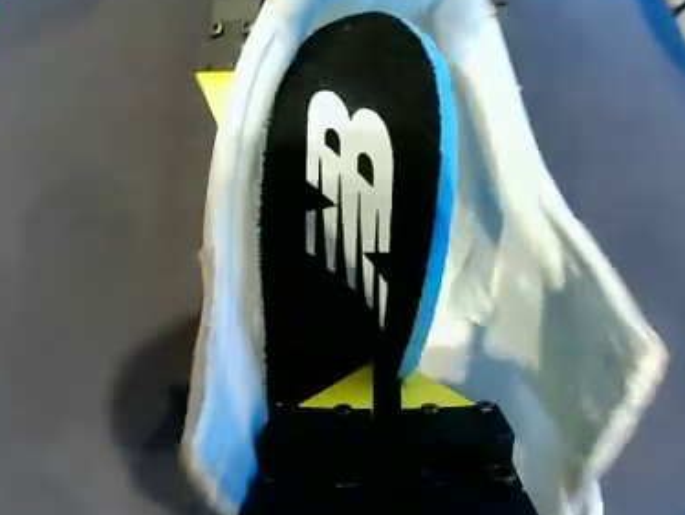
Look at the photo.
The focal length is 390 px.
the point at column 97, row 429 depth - 149mm.
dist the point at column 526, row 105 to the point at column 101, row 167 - 229mm.
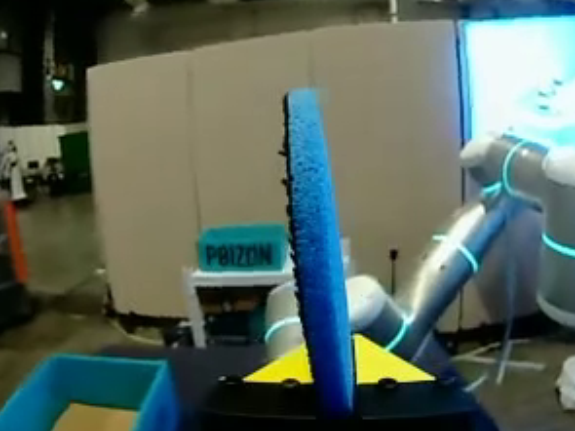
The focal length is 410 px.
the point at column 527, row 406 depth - 1588mm.
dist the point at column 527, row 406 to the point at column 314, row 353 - 2087mm.
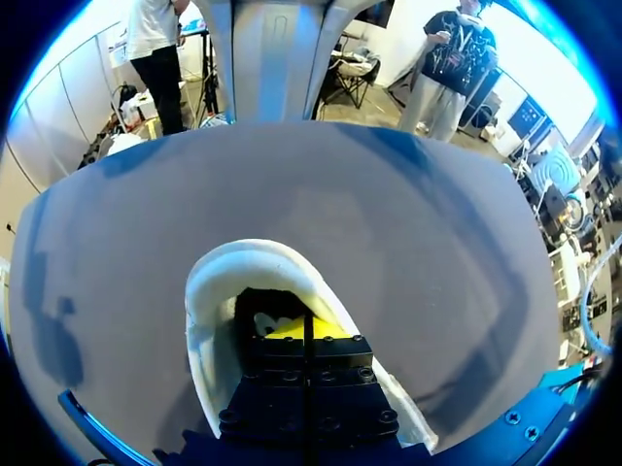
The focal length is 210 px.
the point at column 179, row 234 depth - 179mm.
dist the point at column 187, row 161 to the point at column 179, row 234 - 107mm.
